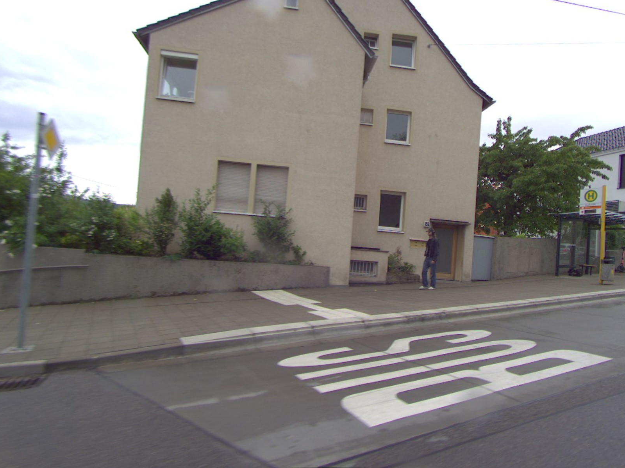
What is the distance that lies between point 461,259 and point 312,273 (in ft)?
21.3

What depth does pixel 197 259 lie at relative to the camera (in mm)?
9973

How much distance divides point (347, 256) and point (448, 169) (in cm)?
579

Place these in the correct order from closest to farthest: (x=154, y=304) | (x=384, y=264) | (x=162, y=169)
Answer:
(x=154, y=304) < (x=162, y=169) < (x=384, y=264)

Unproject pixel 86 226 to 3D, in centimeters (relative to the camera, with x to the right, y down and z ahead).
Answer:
(-515, -17, 904)

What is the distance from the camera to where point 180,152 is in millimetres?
11587

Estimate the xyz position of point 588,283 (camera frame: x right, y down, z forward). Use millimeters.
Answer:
(8959, 1543, 12050)

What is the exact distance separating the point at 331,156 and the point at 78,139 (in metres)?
7.47

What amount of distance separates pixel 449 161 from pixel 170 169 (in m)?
9.91

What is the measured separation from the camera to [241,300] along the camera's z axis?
866 cm

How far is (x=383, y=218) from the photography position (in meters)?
16.8

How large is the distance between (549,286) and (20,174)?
1472 centimetres

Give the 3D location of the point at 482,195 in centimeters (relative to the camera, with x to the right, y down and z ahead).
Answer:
(913, -199, 2025)

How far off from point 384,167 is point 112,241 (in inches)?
369

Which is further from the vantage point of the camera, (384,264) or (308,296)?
(384,264)

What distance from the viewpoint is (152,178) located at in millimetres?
11514

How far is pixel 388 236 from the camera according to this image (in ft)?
47.0

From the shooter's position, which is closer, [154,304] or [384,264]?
[154,304]

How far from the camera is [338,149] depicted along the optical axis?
470 inches

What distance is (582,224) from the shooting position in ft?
64.7

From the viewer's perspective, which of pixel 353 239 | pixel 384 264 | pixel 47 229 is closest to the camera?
pixel 47 229

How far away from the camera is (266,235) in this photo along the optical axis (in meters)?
11.1
